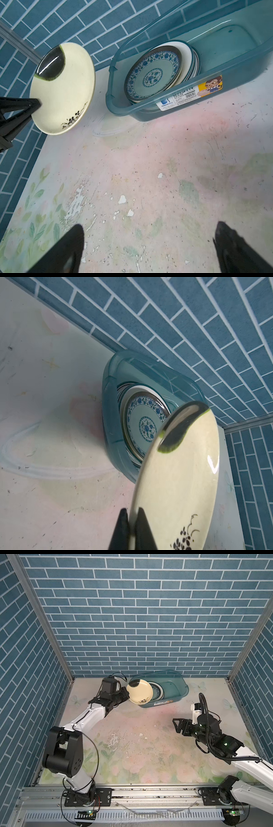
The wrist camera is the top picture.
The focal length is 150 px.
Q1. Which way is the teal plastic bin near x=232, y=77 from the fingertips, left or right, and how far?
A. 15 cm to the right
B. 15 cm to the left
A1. A

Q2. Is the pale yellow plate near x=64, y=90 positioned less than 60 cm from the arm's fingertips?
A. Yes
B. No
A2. A

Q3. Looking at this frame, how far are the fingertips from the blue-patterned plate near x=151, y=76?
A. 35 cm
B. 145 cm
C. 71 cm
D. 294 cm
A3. A

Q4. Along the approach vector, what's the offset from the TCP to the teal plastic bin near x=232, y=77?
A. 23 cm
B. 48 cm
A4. A

